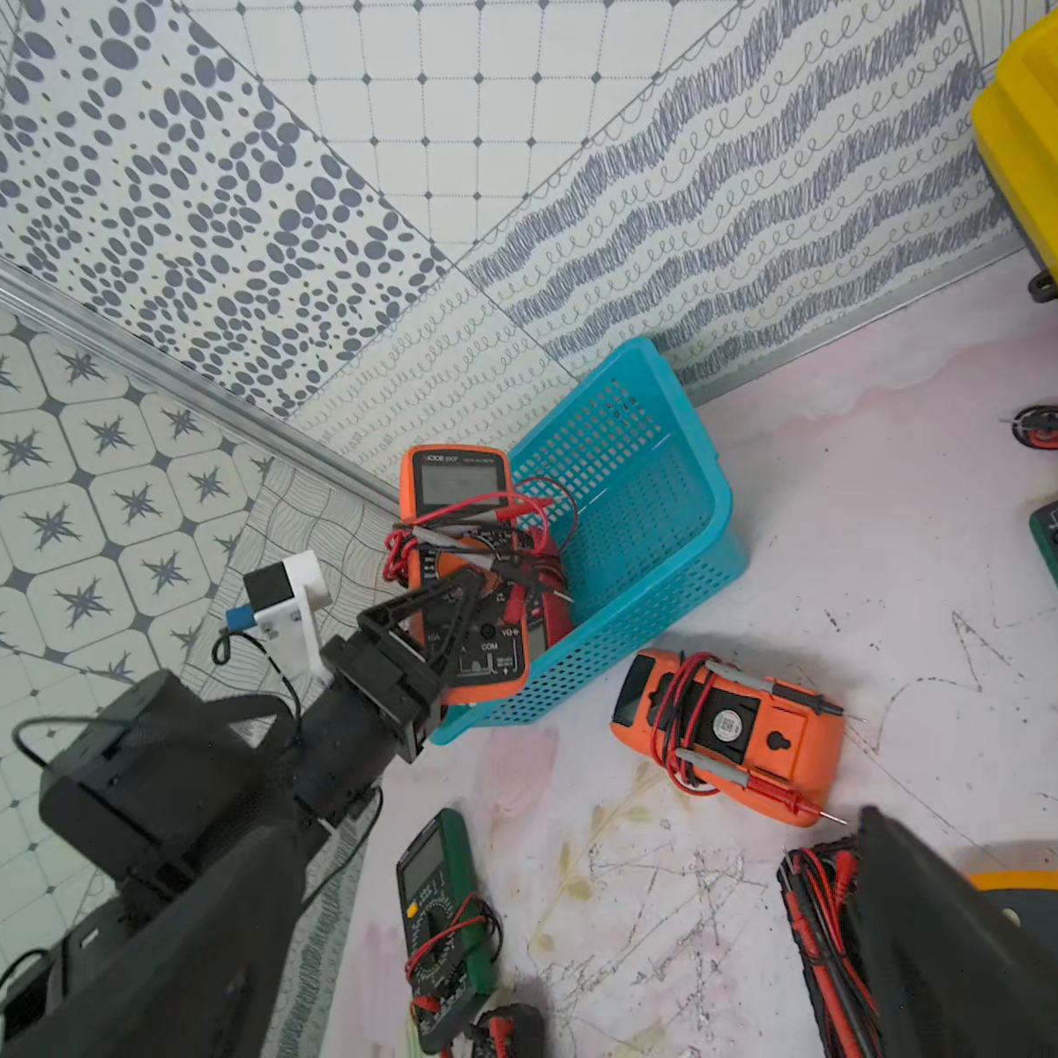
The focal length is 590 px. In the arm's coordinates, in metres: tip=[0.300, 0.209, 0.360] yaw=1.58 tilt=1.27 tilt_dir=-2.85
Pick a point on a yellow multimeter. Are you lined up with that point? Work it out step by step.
Yellow multimeter: at (1054, 901)
Where the gripper would land if it went straight down: (1036, 991)
Gap right in the picture ≈ 0.026 m
Gap up in the picture ≈ 0.029 m
Picture right, in the arm's axes = (cos(yaw), sin(yaw)) = (cos(1.58), sin(1.58)) = (-0.009, 1.000)
Picture up, in the arm's axes = (-sin(yaw), cos(yaw)) = (-1.000, -0.009)
Move = gap right × picture right + gap up × picture up = 0.026 × (-0.009, 1.000) + 0.029 × (-1.000, -0.009) = (-0.029, 0.026) m
New position = tip + move = (0.300, 0.209) + (-0.029, 0.026) = (0.271, 0.235) m
Distance to move = √((-0.029)² + 0.026²) = 0.039 m
Lined up (within 0.02 m)? 0.039 ≥ 0.02, so no
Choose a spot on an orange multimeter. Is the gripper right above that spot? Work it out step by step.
Orange multimeter: at (448, 475)
Where the gripper would land if it went straight down: (1036, 991)
Gap right in the picture ≈ -0.204 m
Gap up in the picture ≈ 0.275 m
Picture right, in the arm's axes = (cos(yaw), sin(yaw)) = (cos(1.58), sin(1.58)) = (-0.009, 1.000)
Picture up, in the arm's axes = (-sin(yaw), cos(yaw)) = (-1.000, -0.009)
Move = gap right × picture right + gap up × picture up = -0.204 × (-0.009, 1.000) + 0.275 × (-1.000, -0.009) = (-0.273, -0.206) m
New position = tip + move = (0.300, 0.209) + (-0.273, -0.206) = (0.027, 0.003) m
Distance to move = √((-0.273)² + (-0.206)²) = 0.342 m
Lined up (within 0.02 m)? 0.342 ≥ 0.02, so no
